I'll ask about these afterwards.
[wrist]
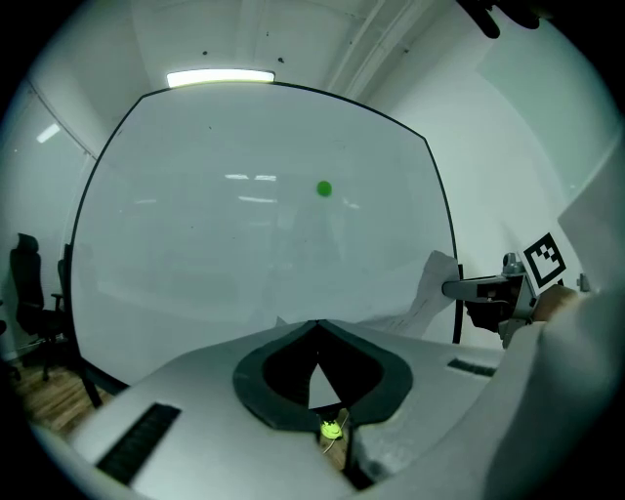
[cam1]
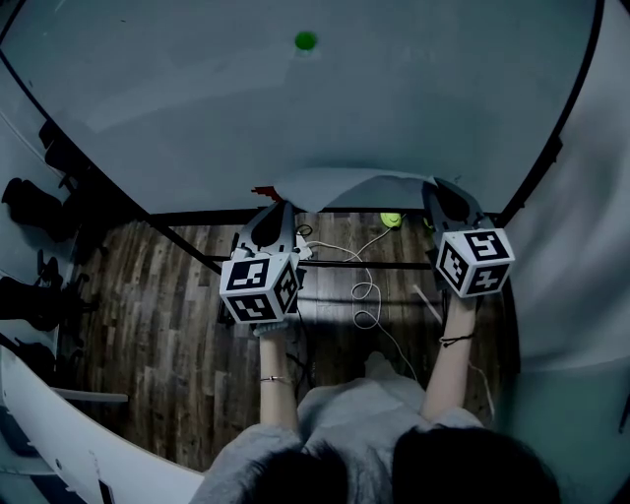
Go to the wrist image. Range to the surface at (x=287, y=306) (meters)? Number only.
0.240
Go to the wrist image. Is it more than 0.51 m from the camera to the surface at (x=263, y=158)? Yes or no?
No.
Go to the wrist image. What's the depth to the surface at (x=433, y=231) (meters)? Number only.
0.373
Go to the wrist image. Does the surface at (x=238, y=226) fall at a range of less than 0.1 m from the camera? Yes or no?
No.
